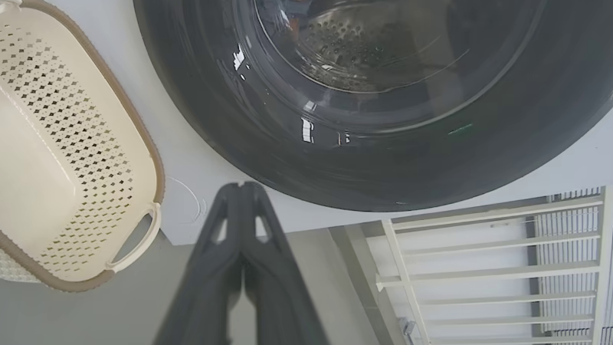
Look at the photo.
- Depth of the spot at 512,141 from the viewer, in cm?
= 39.6
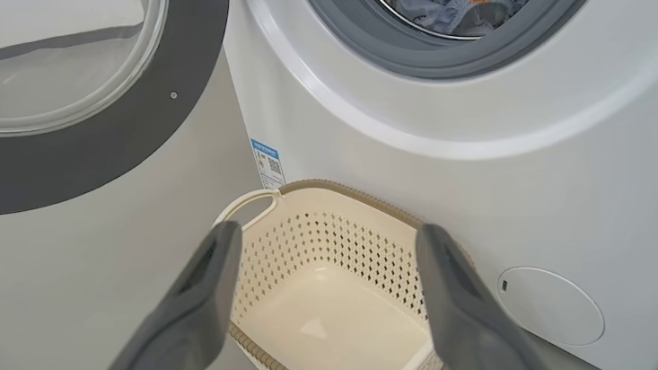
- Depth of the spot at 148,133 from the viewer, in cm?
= 48.7
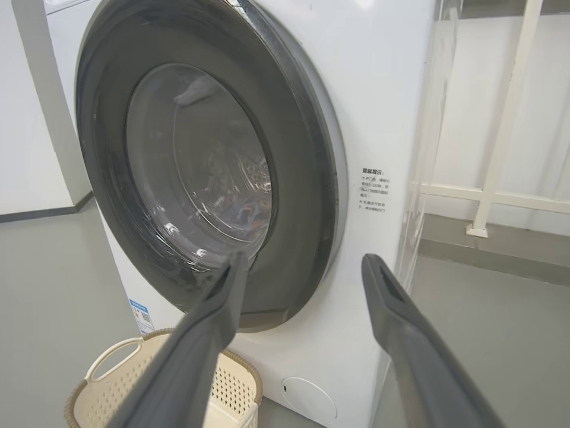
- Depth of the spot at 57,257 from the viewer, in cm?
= 111.9
